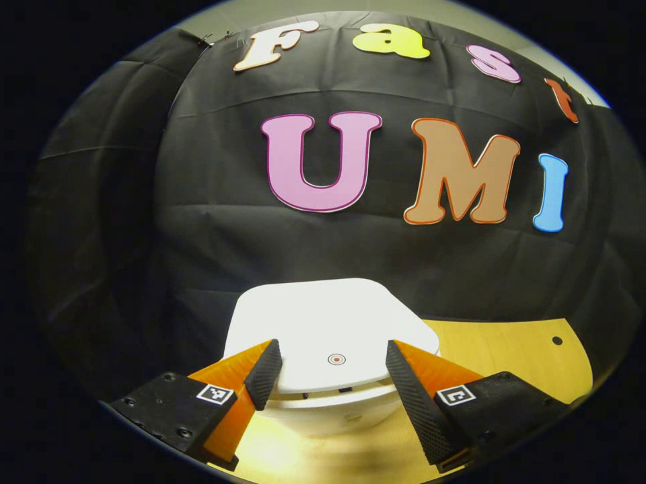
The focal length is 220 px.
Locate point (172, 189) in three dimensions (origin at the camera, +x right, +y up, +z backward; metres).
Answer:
(-0.517, 0.204, -0.573)

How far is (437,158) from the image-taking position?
40.7cm

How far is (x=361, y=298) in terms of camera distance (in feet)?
0.817

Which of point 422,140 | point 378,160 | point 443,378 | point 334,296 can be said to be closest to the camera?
point 443,378

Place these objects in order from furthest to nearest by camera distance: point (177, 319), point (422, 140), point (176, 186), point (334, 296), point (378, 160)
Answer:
point (177, 319), point (176, 186), point (378, 160), point (422, 140), point (334, 296)

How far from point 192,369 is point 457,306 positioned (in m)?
1.041

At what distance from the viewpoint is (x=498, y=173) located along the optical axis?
15.13 inches

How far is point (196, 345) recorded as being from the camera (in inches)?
26.63

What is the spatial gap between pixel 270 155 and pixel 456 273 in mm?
653

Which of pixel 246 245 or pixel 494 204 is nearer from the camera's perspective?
pixel 494 204

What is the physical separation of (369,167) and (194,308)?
0.860m

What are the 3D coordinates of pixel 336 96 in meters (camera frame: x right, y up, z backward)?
(0.025, 0.423, -0.423)

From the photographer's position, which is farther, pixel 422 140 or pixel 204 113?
pixel 204 113

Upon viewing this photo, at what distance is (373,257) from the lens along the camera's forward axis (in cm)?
57.0

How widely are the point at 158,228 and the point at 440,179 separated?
0.922 metres

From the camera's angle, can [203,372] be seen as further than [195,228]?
No

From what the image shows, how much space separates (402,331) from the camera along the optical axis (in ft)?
0.596

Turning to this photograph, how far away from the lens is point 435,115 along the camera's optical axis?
38.3 centimetres

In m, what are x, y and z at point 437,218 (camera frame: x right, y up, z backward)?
(0.290, 0.069, -0.485)

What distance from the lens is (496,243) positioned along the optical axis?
46.3cm

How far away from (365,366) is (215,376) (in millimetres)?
110

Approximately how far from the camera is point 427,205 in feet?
1.551

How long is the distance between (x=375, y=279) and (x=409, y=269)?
0.105 metres
